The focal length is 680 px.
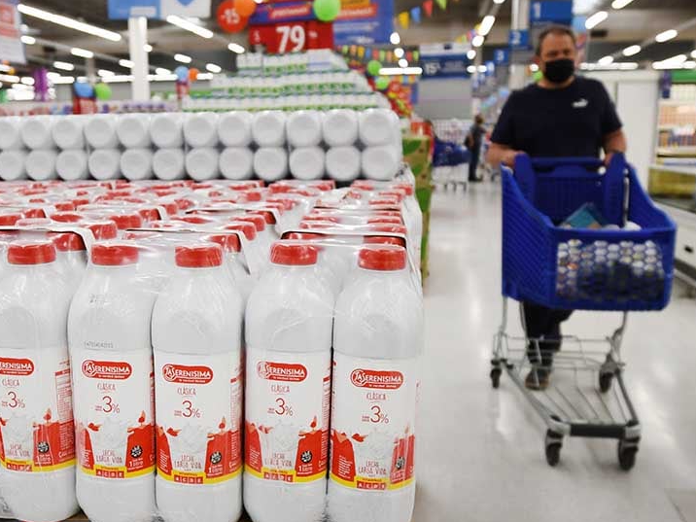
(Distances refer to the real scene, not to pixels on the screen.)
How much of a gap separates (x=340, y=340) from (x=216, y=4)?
23319mm

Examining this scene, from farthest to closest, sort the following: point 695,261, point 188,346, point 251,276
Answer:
point 695,261 → point 251,276 → point 188,346

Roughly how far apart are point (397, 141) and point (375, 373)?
3297 mm

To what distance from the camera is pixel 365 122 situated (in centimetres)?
425

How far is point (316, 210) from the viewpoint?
213 cm

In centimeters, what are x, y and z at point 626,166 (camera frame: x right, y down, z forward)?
(131, -44, 334)

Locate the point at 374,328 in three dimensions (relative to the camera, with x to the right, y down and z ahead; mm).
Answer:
(47, 121, 1224)

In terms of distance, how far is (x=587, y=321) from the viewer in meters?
5.36

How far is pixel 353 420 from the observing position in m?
1.24

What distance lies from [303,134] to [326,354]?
126 inches

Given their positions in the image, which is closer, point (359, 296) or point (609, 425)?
point (359, 296)

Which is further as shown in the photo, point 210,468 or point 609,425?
point 609,425

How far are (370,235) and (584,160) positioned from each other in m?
2.24

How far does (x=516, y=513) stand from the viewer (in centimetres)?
262

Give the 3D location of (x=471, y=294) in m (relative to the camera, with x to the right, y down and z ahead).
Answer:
(1.11, 0.30, 6.25)

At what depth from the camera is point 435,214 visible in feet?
40.7

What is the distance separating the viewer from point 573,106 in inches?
143

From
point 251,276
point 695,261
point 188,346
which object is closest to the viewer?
point 188,346

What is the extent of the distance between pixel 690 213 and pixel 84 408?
6.22 metres

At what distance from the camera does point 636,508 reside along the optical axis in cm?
269

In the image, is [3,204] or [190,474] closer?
[190,474]

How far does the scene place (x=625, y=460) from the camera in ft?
9.78

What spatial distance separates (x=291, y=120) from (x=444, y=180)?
15.2 metres
